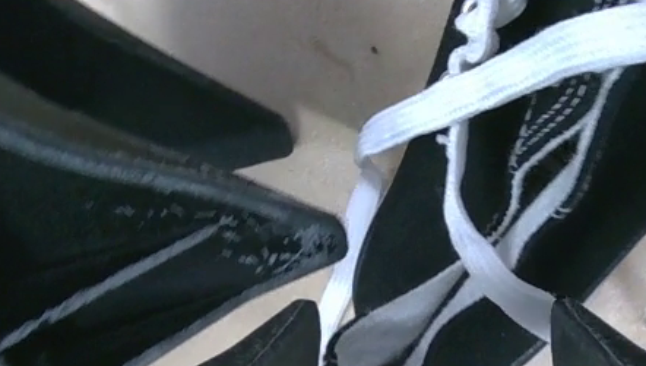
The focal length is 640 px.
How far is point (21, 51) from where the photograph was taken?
0.177m

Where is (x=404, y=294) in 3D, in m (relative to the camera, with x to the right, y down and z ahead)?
(0.019, 0.027, 0.150)

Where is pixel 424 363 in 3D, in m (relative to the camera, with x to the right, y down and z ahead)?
(0.023, 0.042, 0.143)

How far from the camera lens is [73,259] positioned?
0.140 metres

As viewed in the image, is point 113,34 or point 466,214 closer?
point 466,214

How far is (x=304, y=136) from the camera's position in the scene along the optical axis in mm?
215

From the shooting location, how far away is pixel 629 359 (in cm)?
9.4

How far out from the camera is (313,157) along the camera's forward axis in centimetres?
21.5

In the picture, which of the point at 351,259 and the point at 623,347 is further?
the point at 351,259

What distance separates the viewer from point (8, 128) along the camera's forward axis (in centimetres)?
11.2

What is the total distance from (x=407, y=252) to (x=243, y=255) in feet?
0.130

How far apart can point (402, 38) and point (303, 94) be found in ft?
0.129

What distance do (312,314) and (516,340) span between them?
54mm

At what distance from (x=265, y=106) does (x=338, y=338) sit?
9.5 cm

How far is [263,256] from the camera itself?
0.156 m

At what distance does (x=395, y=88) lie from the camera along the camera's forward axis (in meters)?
0.194

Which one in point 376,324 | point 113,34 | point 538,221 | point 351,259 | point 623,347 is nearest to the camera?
point 623,347

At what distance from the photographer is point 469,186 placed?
0.440 feet

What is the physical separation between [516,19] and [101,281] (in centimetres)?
10.1

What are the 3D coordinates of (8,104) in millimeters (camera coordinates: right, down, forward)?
(-50, -12, 116)

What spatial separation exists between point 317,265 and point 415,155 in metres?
0.038

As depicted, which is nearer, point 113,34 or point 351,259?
point 113,34

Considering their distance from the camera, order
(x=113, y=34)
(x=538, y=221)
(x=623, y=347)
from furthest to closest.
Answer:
(x=113, y=34), (x=538, y=221), (x=623, y=347)
